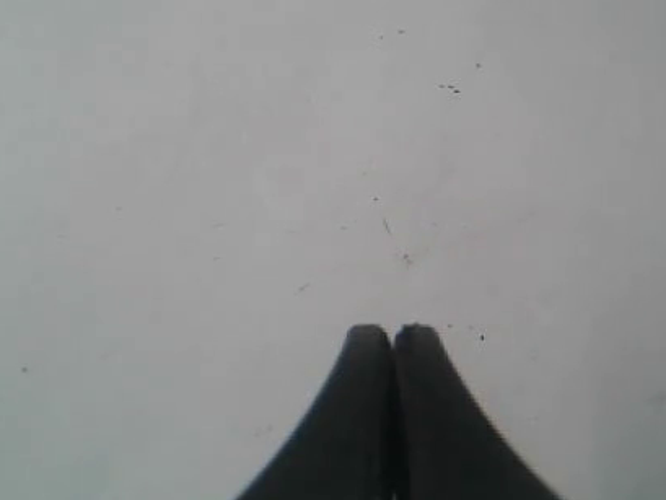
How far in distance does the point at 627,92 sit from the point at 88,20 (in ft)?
0.856

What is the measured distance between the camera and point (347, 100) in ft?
1.059

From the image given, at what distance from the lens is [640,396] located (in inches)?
9.45

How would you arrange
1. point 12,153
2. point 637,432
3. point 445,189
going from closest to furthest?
1. point 637,432
2. point 445,189
3. point 12,153

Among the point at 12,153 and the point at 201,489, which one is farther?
the point at 12,153

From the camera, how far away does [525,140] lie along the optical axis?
29.0 centimetres

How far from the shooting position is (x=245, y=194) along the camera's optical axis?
0.314 metres

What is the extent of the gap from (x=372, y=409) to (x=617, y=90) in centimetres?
23.4

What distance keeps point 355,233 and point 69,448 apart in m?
0.116

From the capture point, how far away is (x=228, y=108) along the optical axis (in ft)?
1.114

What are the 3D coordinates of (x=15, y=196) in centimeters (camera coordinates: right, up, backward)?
(-13.1, 2.3, -34.1)

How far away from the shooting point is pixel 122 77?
36.8cm

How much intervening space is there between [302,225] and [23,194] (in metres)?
0.125

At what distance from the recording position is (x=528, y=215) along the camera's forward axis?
0.276 meters

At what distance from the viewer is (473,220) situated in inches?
11.02

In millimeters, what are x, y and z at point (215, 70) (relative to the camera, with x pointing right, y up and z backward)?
(-52, 80, -354)

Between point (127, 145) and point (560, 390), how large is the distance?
0.203 m

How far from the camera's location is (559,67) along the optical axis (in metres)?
0.300

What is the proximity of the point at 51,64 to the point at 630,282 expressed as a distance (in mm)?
281

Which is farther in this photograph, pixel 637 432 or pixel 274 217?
pixel 274 217

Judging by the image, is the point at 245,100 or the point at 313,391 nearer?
the point at 313,391

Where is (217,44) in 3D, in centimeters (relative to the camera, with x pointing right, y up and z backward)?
(-5.3, 9.4, -36.3)

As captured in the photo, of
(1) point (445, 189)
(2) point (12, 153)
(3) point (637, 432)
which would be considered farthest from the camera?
(2) point (12, 153)
